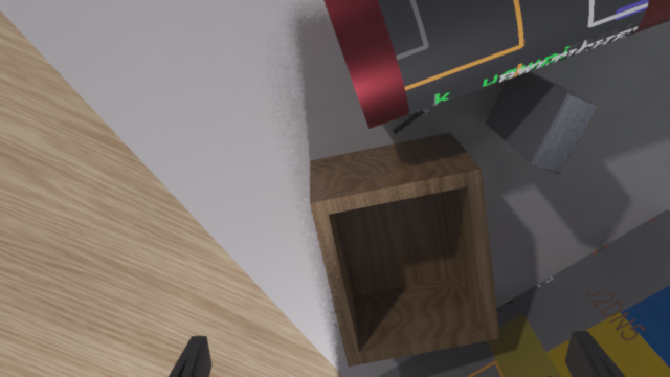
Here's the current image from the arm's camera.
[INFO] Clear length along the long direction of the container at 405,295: 2.5 inches
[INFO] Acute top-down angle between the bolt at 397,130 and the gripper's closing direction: 37 deg
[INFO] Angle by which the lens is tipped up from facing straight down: 22 deg
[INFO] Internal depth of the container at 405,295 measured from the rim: 1.7 inches
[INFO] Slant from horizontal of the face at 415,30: 2 deg
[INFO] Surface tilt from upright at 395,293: 1 deg
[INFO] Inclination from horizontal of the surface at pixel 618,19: 39 deg
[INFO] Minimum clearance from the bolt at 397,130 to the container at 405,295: 0.2 inches
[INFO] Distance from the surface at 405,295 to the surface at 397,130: 3.0 inches
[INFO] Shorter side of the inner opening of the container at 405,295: 2.0 inches
